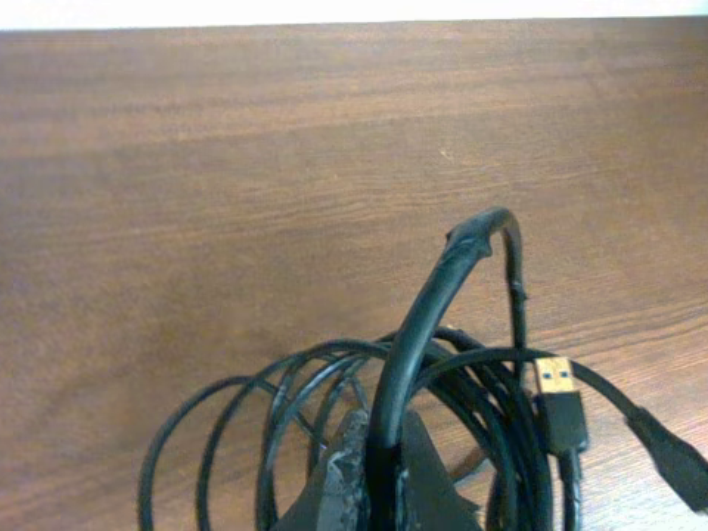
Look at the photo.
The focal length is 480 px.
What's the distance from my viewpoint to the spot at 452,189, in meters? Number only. 0.44
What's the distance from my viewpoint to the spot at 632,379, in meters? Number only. 0.37
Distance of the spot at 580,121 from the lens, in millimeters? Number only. 512
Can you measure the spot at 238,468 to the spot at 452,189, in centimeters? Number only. 29
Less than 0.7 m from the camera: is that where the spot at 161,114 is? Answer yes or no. yes
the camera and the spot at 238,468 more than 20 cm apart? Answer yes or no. yes
